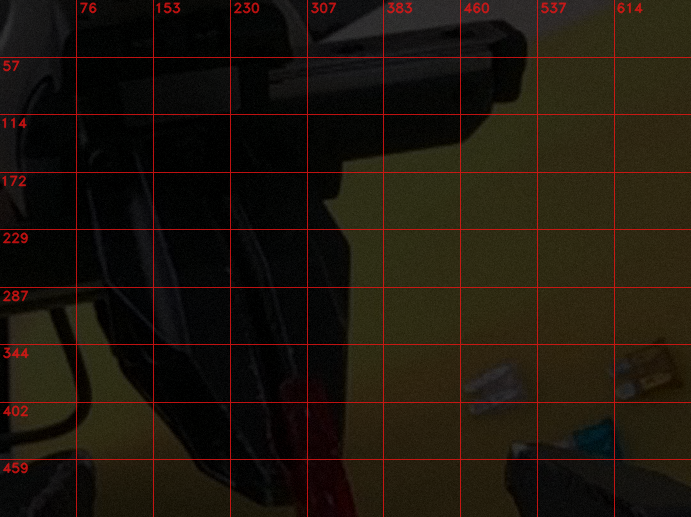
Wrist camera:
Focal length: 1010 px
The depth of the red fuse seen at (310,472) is 117 mm.
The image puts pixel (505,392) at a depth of 348 mm.
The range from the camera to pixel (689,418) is 315 mm.
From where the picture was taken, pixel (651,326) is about 348 mm away.
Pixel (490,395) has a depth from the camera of 351 mm.
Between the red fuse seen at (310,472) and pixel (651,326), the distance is 254 mm.
